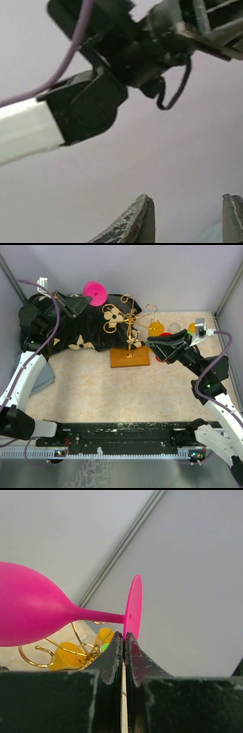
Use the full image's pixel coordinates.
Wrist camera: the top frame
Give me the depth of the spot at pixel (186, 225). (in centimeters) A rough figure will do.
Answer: about 92 cm
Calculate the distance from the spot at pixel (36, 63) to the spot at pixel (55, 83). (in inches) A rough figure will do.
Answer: about 14 in
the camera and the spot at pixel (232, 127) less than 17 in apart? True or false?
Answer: false
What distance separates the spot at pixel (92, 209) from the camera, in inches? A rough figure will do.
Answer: about 35 in
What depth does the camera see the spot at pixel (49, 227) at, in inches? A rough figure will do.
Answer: about 34 in
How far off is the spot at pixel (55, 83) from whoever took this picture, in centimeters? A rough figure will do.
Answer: about 48 cm
